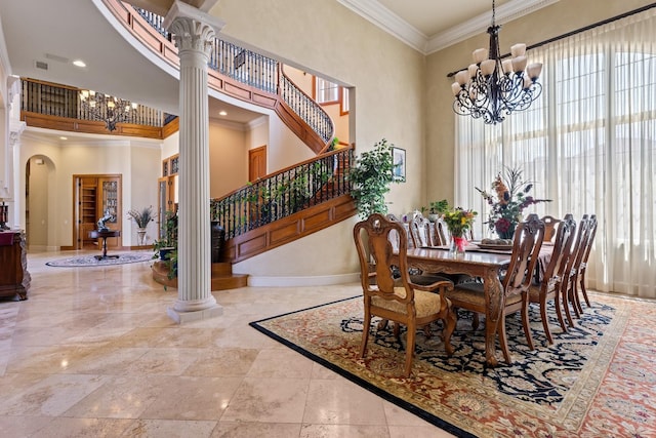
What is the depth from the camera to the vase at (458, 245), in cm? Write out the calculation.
Opposite edges: (457, 236), (457, 255)
True size parallel to the image plane ≈ 17.9 cm
Size in pixels = 255 - 236 = 19 px
Focal length ≈ 320 px
Depth = focal length × true size / size in pixels = 320 × 17.9 / 19 = 301.5 cm
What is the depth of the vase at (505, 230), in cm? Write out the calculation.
Opposite edges: (495, 230), (515, 230)
True size parallel to the image plane ≈ 20.8 cm
Size in pixels = 515 - 495 = 20 px
Depth = focal length × true size / size in pixels = 320 × 20.8 / 20 = 332.8 cm
